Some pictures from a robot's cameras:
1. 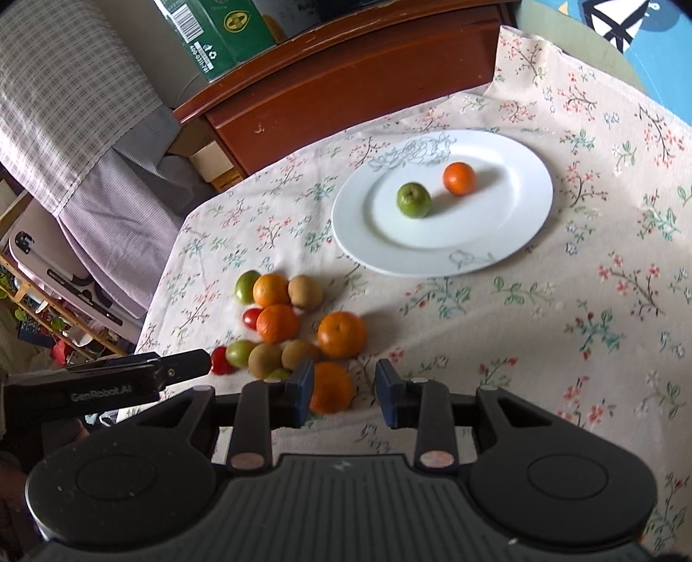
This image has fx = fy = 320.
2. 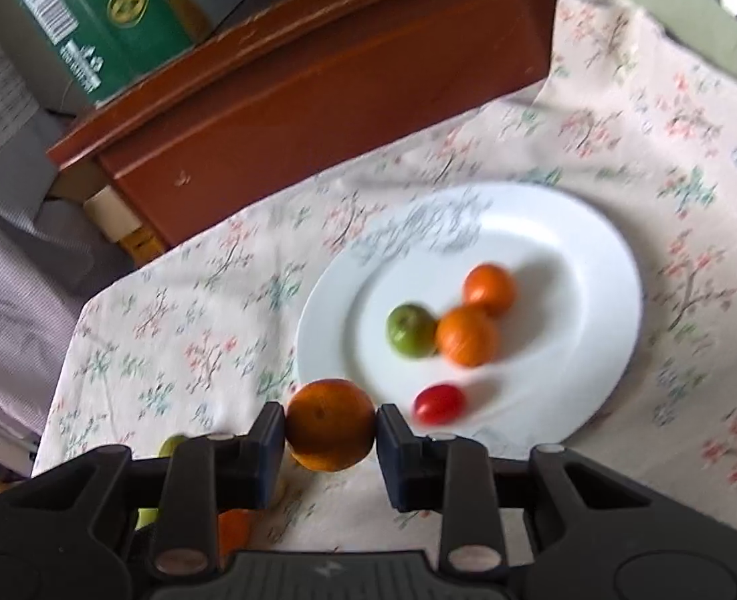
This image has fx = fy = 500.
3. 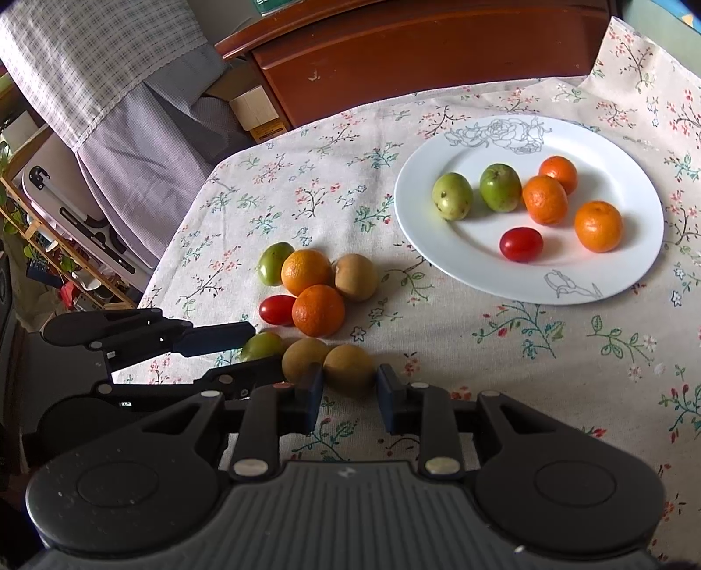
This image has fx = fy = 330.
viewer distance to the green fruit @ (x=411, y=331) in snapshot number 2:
25.7 centimeters
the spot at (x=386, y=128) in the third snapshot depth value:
31.3 centimeters
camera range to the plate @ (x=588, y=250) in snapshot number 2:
26.5 centimeters
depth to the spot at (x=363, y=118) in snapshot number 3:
34.0 centimeters
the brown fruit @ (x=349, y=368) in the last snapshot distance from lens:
13.9 centimeters
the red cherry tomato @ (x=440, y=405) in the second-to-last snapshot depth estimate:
23.5 centimeters
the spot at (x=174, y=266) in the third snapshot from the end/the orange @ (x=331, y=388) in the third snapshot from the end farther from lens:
the spot at (x=174, y=266) in the third snapshot from the end
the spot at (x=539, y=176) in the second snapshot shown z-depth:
32.8 centimeters
